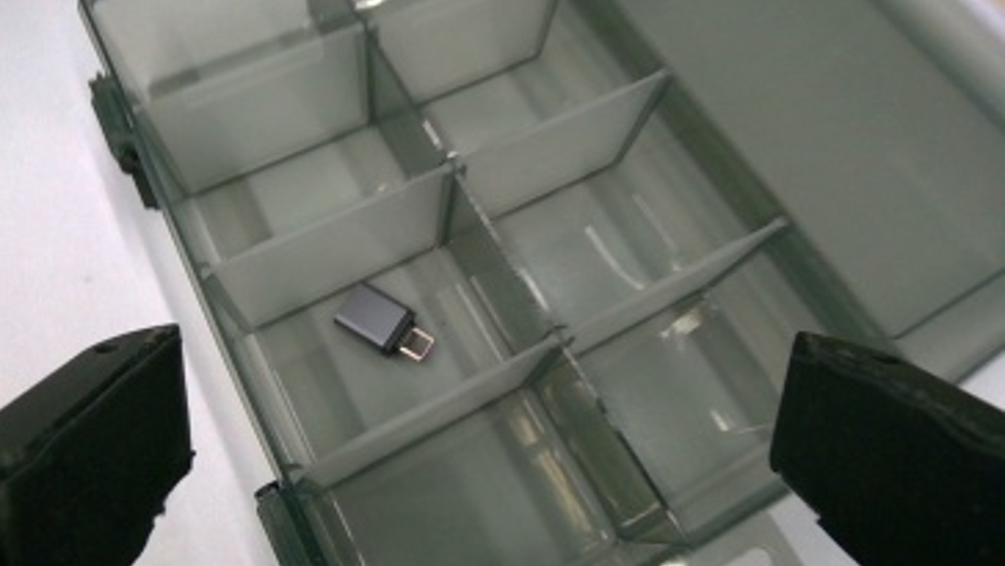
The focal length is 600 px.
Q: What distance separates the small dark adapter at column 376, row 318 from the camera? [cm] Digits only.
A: 16.5
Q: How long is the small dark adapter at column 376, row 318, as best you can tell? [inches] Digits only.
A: 1.1
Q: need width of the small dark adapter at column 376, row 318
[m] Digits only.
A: 0.013
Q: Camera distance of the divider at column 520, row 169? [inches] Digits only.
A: 6.4
